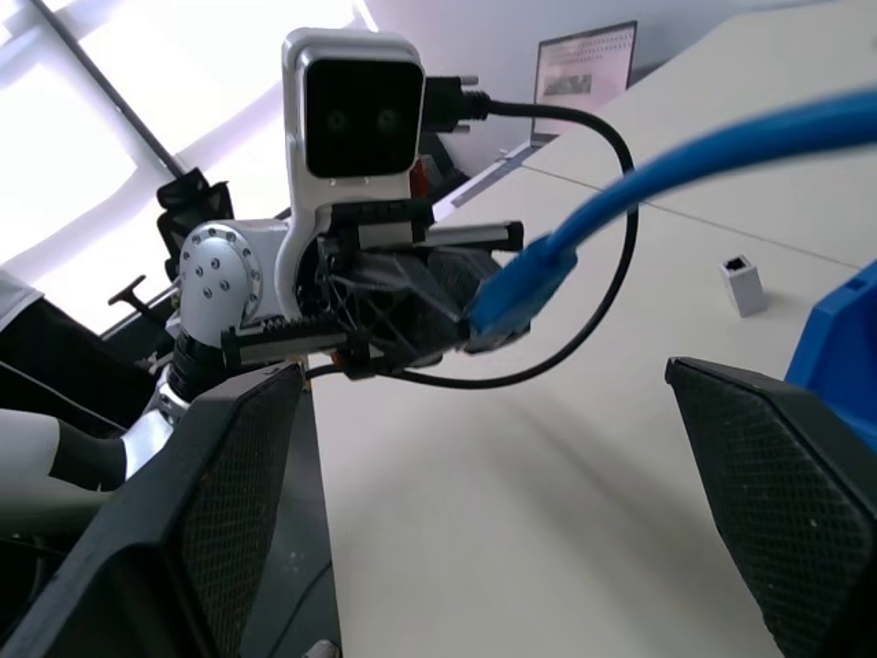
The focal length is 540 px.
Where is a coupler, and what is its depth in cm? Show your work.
Pixel: (740, 287)
Endpoints: (734, 258), (753, 314)
Apparent span = sqrt((753 - 734)**2 + (314 - 258)**2) = 59 px
True span ~ 3.8 cm
Depth = focal length * true span / apparent span = 540 * 3.8 / 59 = 34.8 cm
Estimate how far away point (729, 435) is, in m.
0.082
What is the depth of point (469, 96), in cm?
20.8
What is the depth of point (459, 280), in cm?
16.7
